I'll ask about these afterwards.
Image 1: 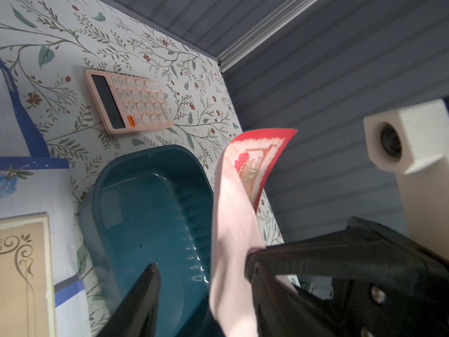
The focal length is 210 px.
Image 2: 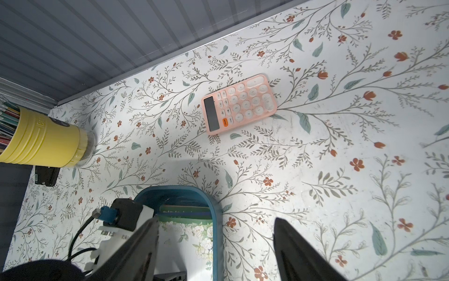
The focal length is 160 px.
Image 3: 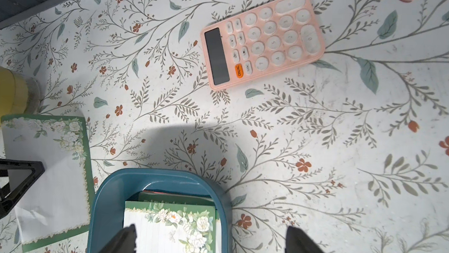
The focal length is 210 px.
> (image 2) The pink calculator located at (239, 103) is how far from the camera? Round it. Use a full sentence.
The pink calculator located at (239, 103) appears at a camera distance of 31 centimetres.
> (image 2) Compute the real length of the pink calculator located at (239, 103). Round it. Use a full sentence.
Measured along its longest side, the pink calculator located at (239, 103) is about 14 centimetres.
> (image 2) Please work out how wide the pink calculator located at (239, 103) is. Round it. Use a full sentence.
The pink calculator located at (239, 103) is roughly 9 centimetres across.
